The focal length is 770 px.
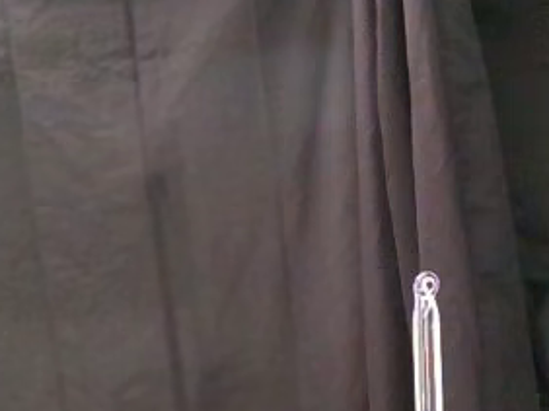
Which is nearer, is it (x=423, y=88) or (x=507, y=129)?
(x=423, y=88)

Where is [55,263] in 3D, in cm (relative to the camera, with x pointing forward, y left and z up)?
(122.9, 33.1, -9.3)

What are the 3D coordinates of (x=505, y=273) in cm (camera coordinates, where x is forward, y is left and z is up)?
(88.7, -27.5, -8.0)

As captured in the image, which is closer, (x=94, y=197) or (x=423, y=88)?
(x=423, y=88)

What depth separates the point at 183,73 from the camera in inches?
49.18

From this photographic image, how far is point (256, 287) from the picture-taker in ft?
3.884

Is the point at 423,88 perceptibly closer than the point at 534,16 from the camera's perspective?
Yes

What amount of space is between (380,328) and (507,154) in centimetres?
34.1

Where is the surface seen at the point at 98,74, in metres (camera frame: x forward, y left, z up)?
(1.268, 0.265, 0.196)

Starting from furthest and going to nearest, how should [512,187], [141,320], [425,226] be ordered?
[141,320], [512,187], [425,226]

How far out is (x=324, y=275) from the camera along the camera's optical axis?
1143mm

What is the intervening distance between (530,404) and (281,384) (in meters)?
0.414

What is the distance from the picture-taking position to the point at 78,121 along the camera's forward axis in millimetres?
1259

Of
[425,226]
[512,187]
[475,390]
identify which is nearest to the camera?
[475,390]

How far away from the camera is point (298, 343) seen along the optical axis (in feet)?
3.780

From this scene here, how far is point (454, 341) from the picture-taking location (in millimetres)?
843

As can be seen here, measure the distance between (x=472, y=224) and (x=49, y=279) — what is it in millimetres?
671

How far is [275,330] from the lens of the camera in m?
1.168

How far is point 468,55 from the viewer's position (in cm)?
94.6

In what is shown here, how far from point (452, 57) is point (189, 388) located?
0.618 meters

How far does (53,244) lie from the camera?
1234 millimetres

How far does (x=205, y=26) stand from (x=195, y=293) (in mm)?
413
